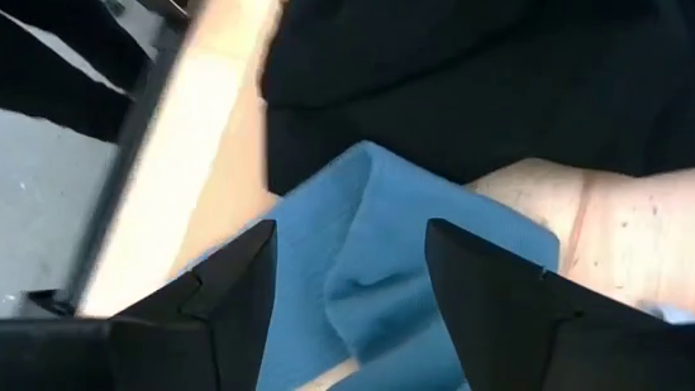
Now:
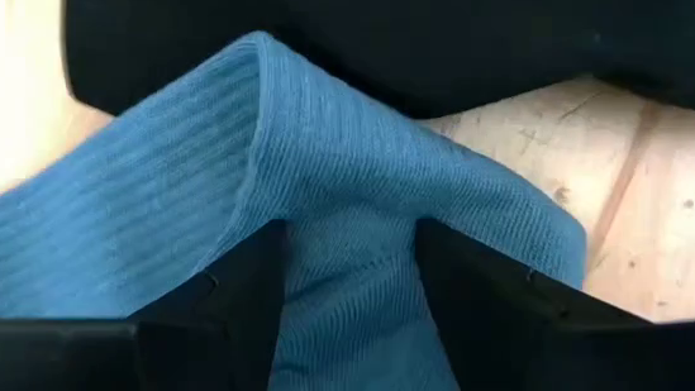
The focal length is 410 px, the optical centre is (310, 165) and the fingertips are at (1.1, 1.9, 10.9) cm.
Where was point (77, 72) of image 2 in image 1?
[269, 177]
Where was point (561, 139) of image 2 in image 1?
[538, 193]
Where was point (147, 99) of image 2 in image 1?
[299, 185]
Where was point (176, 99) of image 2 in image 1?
[317, 182]
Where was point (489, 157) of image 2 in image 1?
[495, 200]
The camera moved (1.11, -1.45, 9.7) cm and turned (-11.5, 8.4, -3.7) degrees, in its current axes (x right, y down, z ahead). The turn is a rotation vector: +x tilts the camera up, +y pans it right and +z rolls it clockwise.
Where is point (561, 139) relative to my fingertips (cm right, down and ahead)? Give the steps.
Match in image 1: (538, 193)
Lens distortion: small
With the camera's turn undone = (538, 193) rotated by (11.5, -8.4, 3.7) degrees = (466, 123)
Shift in x = 466 - 561 = -95 px
Pixels from centre = 466 - 310 = 156 px
Depth = (focal length * move right - pixels from centre * move ahead) / shift = (410 * 1.11 - 156 * 9.7) / (-95) = (455.1 - 1513.2) / (-95) = -1058.1 / (-95) = 11.1 cm
Right of the camera = (x - centre x) * depth / focal length = (561 - 310) * 11.1 / 410 = 6.8 cm
Down from the camera = (y - centre y) * depth / focal length = (139 - 165) * 11.1 / 410 = -0.7 cm
Offset = (right, down, depth) - fingertips = (6.8, -0.7, 11.1) - (1.1, 1.9, 10.9) = (5.7, -2.6, 0.2) cm
Is that point where the fingertips would close? no
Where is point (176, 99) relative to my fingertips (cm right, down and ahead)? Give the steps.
Match in image 1: (317, 182)
Lens distortion: small
With the camera's turn undone = (317, 182) rotated by (11.5, -8.4, 3.7) degrees = (258, 97)
Shift in x = 258 - 176 = 82 px
Pixels from centre = 258 - 310 = -52 px
Depth = (focal length * move right - pixels from centre * move ahead) / shift = (410 * 1.11 - (-52) * 9.7) / 82 = (455.1 - (-504.4)) / 82 = 959.5 / 82 = 11.7 cm
Right of the camera = (x - centre x) * depth / focal length = (176 - 310) * 11.7 / 410 = -3.8 cm
Down from the camera = (y - centre y) * depth / focal length = (99 - 165) * 11.7 / 410 = -1.9 cm
Offset = (right, down, depth) - fingertips = (-3.8, -1.9, 11.7) - (1.1, 1.9, 10.9) = (-4.9, -3.8, 0.8) cm
Is that point where the fingertips would close? no
